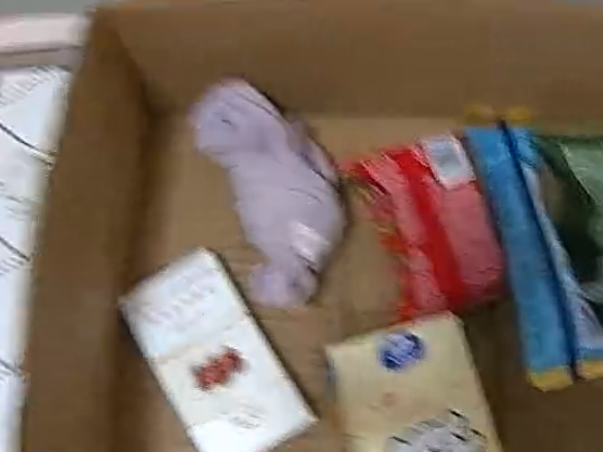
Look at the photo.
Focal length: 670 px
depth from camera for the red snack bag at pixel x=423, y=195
13.6 inches
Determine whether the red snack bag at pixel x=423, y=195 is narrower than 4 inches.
yes
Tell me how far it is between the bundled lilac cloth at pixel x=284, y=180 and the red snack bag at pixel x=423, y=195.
2.9 inches
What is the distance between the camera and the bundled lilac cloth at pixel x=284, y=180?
12.9 inches
